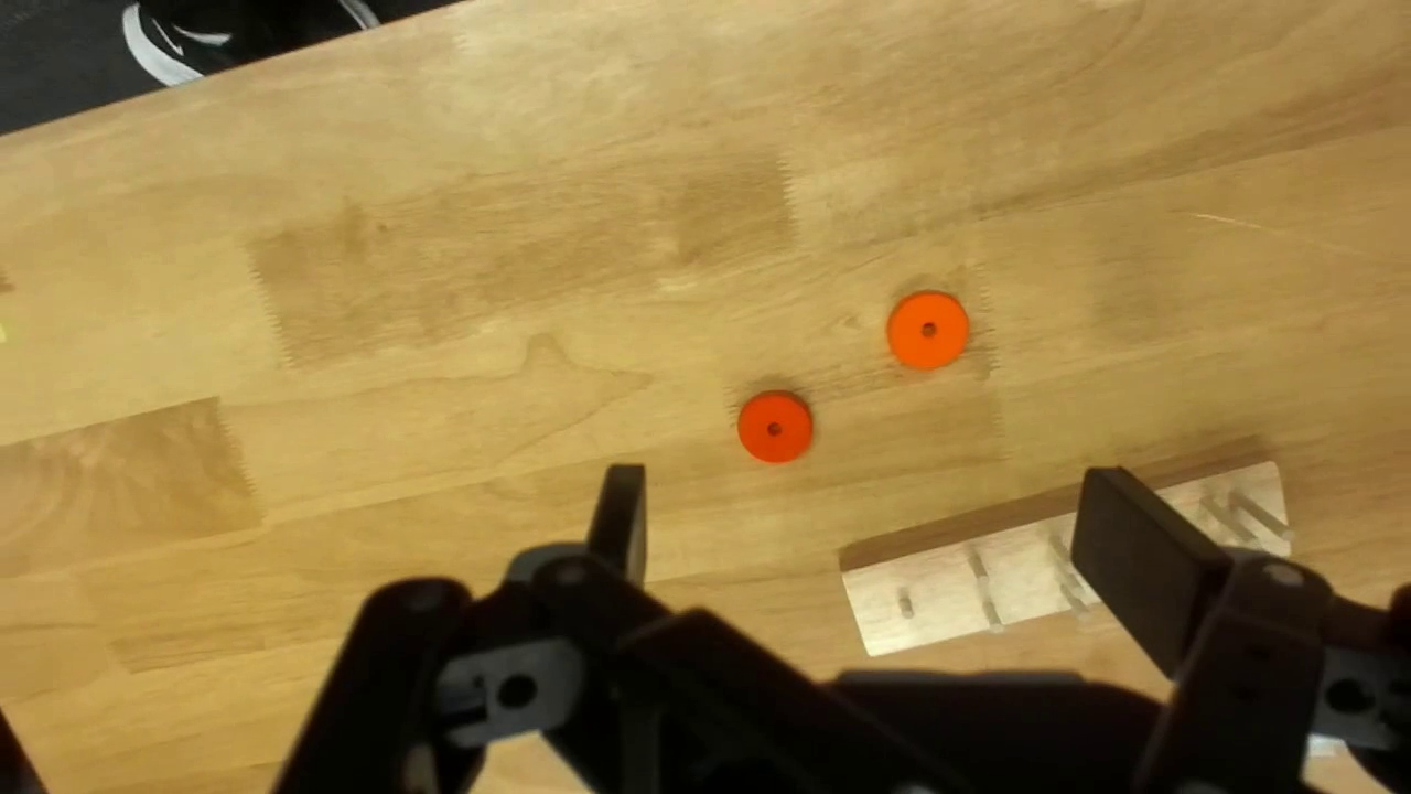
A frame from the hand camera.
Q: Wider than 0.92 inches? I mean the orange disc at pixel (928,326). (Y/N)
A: Y
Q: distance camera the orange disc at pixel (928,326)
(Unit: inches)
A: 15
